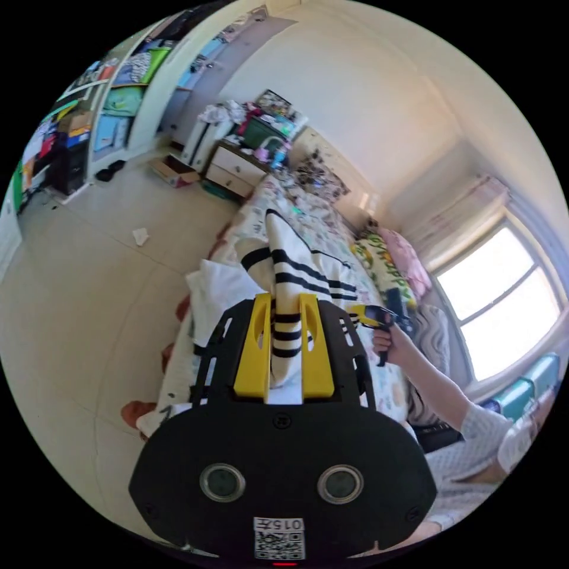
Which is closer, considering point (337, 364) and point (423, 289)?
point (337, 364)

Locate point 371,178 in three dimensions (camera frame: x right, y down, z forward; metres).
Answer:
(1.212, -1.584, 1.870)

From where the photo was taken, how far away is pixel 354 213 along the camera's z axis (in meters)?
2.157

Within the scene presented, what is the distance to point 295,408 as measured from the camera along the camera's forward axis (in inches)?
1.97

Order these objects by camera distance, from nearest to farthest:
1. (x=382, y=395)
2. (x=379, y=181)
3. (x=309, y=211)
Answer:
(x=382, y=395)
(x=309, y=211)
(x=379, y=181)

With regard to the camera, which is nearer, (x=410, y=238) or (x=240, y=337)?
(x=240, y=337)

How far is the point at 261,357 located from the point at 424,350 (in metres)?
1.596

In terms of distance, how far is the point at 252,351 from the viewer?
0.256 feet

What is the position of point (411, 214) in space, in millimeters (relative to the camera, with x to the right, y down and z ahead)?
(2063, -1258, 2132)

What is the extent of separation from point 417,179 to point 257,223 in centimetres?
269.3

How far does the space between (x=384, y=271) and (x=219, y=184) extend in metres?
2.153

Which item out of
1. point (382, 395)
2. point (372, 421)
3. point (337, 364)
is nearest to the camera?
point (372, 421)

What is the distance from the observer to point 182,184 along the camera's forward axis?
1.416 m

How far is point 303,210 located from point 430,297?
70.94 inches

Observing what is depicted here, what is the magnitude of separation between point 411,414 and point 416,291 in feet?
4.076

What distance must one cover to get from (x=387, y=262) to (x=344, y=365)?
1980mm

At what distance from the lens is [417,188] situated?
71.59 inches

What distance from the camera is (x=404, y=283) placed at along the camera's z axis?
4.930ft

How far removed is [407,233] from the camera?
7.301 feet

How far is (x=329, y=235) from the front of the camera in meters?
1.491

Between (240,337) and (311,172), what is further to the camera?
(311,172)

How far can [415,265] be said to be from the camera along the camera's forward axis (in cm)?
150.3

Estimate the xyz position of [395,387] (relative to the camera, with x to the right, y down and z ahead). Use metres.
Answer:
(0.797, 0.717, 0.943)
